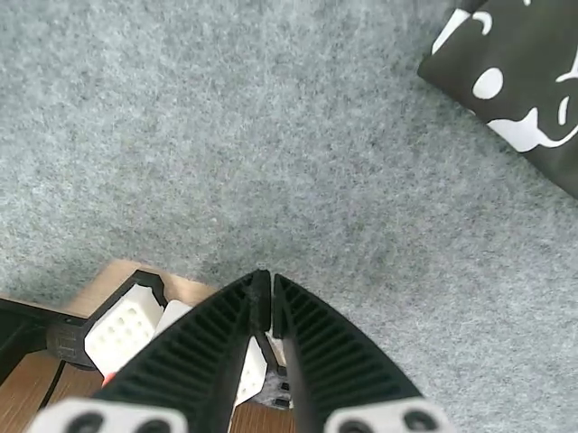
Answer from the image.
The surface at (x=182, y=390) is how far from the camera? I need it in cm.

Its depth is about 8.4 cm.

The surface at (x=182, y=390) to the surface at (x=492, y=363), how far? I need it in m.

Best guess: 0.224 m.

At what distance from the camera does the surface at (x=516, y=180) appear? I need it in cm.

18.7 cm from the camera.

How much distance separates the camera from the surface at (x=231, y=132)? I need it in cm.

Roughly 18.6 cm.

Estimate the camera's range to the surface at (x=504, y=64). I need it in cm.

The depth is 14.5 cm.

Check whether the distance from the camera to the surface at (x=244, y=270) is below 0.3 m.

Yes.

